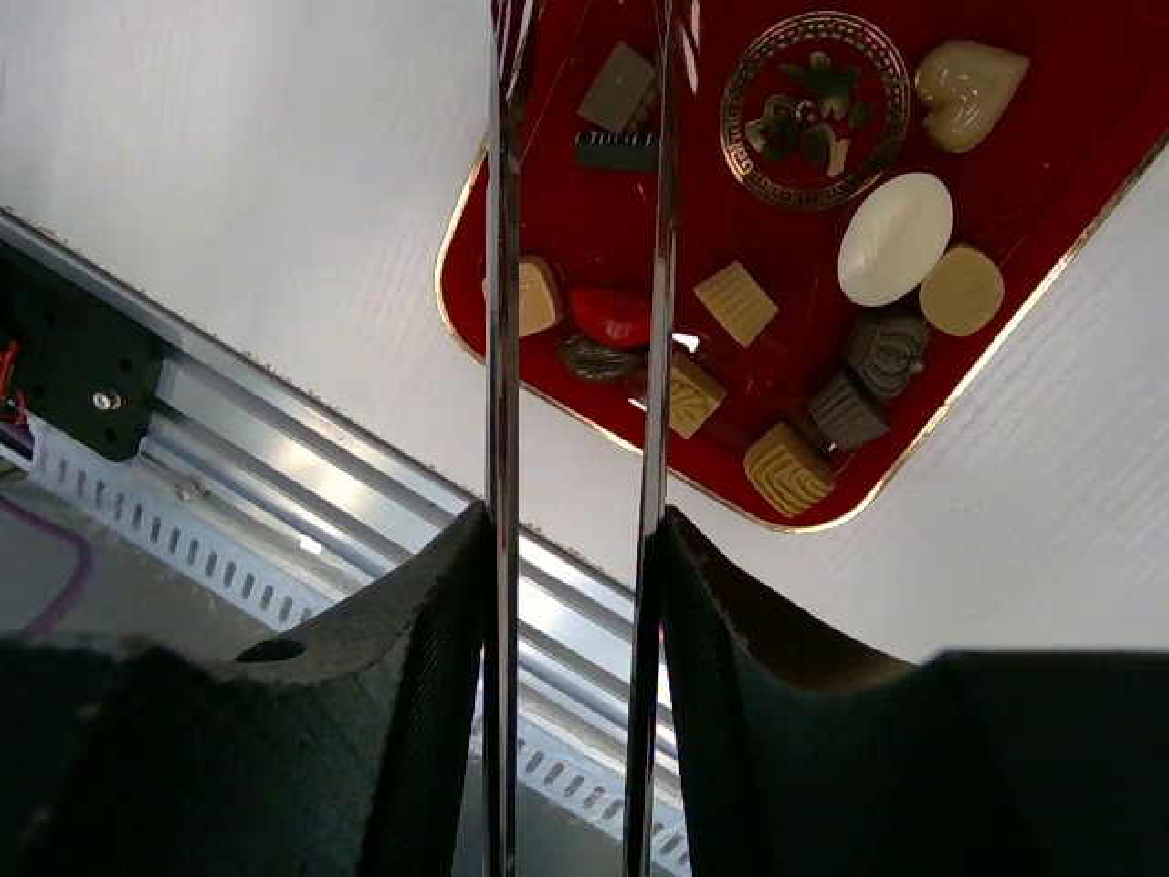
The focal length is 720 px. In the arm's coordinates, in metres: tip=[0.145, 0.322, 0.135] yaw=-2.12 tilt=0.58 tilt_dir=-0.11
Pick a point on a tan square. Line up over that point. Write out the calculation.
Tan square: pixel (733, 296)
Where the gripper would land: (662, 388)
Offset right in the image: about 0.022 m
Offset up in the image: about 0.033 m
Image right, in the arm's axes = (cos(yaw), sin(yaw)) = (cos(-2.12), sin(-2.12)) = (-0.522, -0.853)
Image up, in the arm's axes = (-sin(yaw), cos(yaw)) = (0.853, -0.522)
Move = offset right * image right + offset up * image up = 0.022 * (-0.522, -0.853) + 0.033 * (0.853, -0.522) = (0.017, -0.036) m
New position = tip + move = (0.145, 0.322) + (0.017, -0.036) = (0.162, 0.286) m
Distance to move = sqrt(0.017^2 + (-0.036)^2) = 0.040 m
Lined up before moving (within 0.02 m)? 0.040 >= 0.02, so no
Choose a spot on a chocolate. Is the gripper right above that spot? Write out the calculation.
Chocolate: pixel (850, 415)
Where the gripper would land: (662, 388)
Offset right in the image: about 0.061 m
Offset up in the image: about -0.002 m
Image right, in the arm's axes = (cos(yaw), sin(yaw)) = (cos(-2.12), sin(-2.12)) = (-0.522, -0.853)
Image up, in the arm's axes = (-sin(yaw), cos(yaw)) = (0.853, -0.522)
Move = offset right * image right + offset up * image up = 0.061 * (-0.522, -0.853) + (-0.002) * (0.853, -0.522) = (-0.034, -0.051) m
New position = tip + move = (0.145, 0.322) + (-0.034, -0.051) = (0.111, 0.271) m
Distance to move = sqrt((-0.034)^2 + (-0.051)^2) = 0.061 m
Lined up (within 0.02 m)? 0.061 >= 0.02, so no
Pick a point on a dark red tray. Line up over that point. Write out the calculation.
Dark red tray: pixel (1082, 128)
Where the gripper would land: (662, 388)
Offset right in the image: about 0.113 m
Offset up in the image: about 0.082 m
Image right, in the arm's axes = (cos(yaw), sin(yaw)) = (cos(-2.12), sin(-2.12)) = (-0.522, -0.853)
Image up, in the arm's axes = (-sin(yaw), cos(yaw)) = (0.853, -0.522)
Move = offset right * image right + offset up * image up = 0.113 * (-0.522, -0.853) + 0.082 * (0.853, -0.522) = (0.011, -0.139) m
New position = tip + move = (0.145, 0.322) + (0.011, -0.139) = (0.156, 0.183) m
Distance to move = sqrt(0.011^2 + (-0.139)^2) = 0.139 m
Lined up before moving (within 0.02 m)? 0.139 >= 0.02, so no
